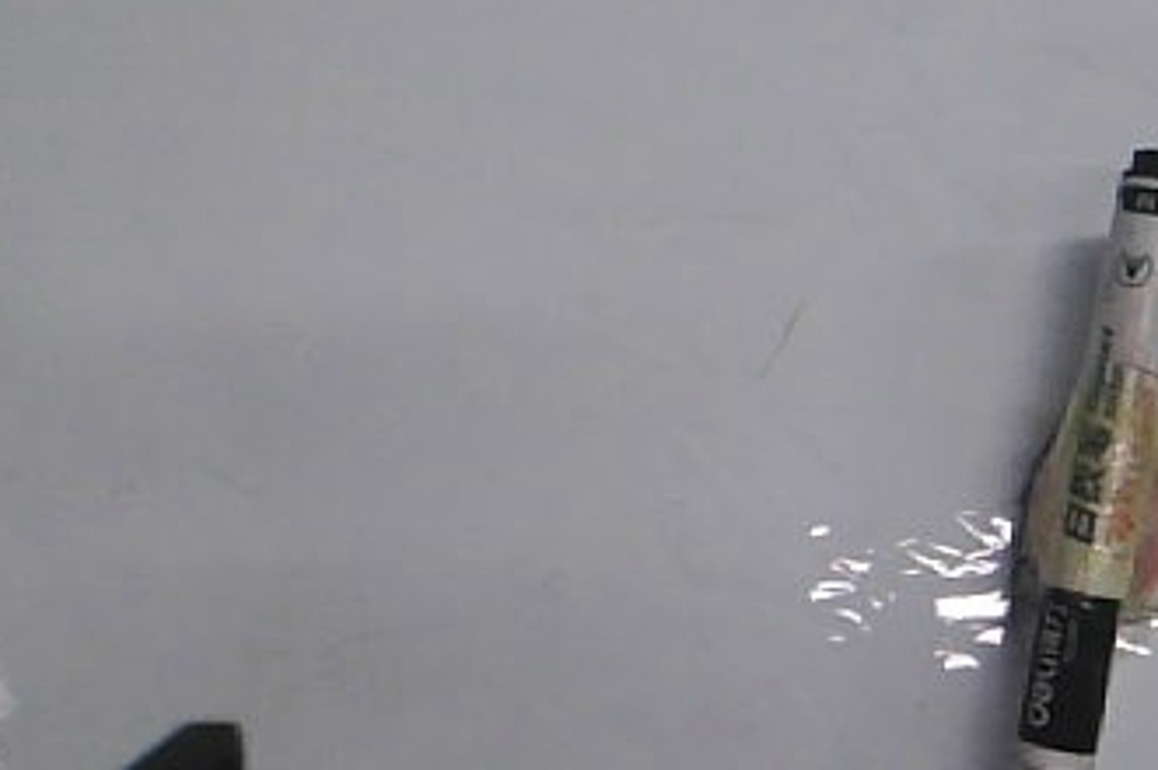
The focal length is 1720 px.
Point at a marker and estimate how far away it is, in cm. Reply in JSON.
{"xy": [1093, 505], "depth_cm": 30.2}
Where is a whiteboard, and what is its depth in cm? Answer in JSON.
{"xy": [393, 173], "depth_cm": 32.5}
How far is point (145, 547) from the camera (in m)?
0.317
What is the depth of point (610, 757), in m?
0.318
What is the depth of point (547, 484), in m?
0.322
